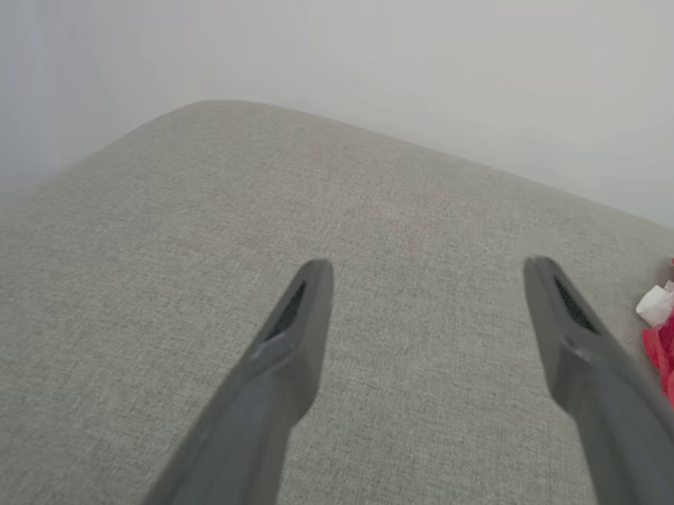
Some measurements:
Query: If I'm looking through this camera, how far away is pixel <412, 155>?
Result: Approx. 450 mm.
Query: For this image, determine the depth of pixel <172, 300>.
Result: Approx. 277 mm.
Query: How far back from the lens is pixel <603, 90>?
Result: Approx. 527 mm.
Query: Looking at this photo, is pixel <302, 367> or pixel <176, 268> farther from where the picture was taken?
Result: Pixel <176, 268>.
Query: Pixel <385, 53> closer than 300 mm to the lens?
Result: Nope.
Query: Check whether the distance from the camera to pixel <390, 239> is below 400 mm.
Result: Yep.
